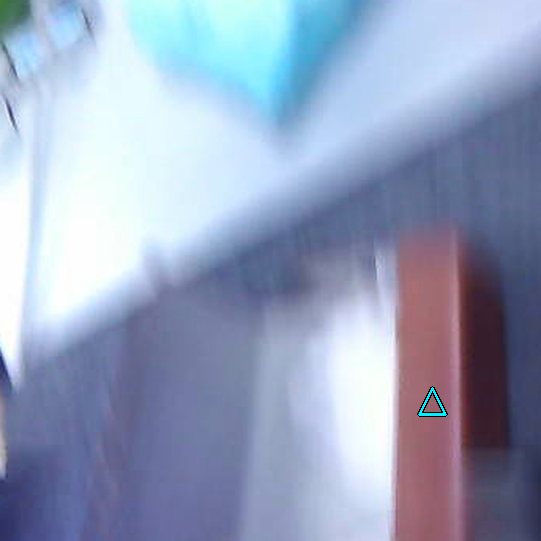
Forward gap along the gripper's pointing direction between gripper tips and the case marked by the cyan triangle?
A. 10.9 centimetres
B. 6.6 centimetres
B.
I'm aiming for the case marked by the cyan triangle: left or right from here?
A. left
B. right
B.
